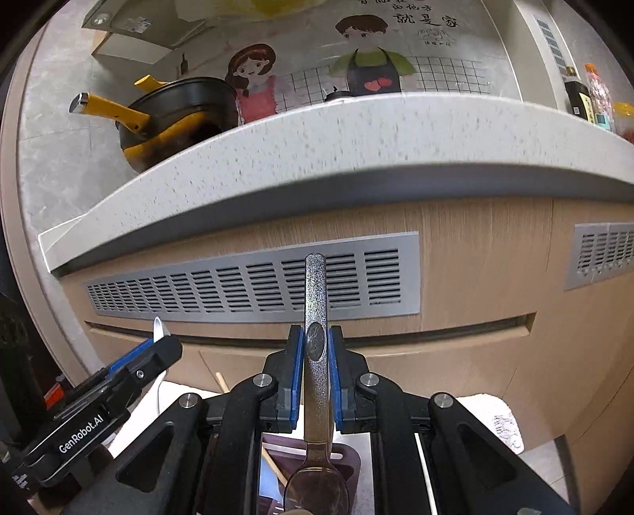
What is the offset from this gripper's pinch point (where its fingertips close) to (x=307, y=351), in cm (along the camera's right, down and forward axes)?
(-0.5, 0.5, -1.0)

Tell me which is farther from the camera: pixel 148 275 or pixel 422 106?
pixel 148 275

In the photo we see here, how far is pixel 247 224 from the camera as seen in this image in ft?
0.71

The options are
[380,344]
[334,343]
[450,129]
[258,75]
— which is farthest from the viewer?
[258,75]

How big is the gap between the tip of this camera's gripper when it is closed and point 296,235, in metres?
0.11

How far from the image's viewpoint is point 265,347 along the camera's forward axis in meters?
0.29

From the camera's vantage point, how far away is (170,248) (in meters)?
0.25

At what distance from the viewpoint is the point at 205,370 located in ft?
1.08

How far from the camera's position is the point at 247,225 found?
216 mm

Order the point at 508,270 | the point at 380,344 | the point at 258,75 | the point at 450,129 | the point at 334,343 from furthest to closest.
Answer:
the point at 258,75, the point at 380,344, the point at 508,270, the point at 450,129, the point at 334,343

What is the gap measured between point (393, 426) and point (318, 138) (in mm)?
166

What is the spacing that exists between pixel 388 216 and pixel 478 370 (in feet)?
0.73

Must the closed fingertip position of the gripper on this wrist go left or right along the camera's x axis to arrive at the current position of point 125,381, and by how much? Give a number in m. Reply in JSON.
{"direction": "left", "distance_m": 0.102}

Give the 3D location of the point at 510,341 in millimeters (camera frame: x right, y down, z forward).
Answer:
(228, 86, 210)

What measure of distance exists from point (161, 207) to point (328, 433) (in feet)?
0.76

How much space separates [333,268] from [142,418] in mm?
408

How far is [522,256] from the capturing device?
6.80 inches

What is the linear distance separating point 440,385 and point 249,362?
0.812 ft

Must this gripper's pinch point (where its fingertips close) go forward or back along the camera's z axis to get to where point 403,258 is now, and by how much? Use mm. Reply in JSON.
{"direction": "forward", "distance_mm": 71}

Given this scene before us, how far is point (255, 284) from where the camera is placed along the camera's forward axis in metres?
0.24

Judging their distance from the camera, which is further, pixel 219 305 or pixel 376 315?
pixel 219 305

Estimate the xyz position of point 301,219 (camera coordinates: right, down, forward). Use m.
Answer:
(-0.012, -0.042, 0.205)

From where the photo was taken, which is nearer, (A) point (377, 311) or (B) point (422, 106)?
(B) point (422, 106)

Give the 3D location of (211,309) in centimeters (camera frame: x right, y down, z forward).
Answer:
(-12.3, 4.8, 26.7)

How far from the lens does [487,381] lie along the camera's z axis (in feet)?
0.78

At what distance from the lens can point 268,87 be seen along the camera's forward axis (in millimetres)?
621

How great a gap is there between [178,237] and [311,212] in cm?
15.2
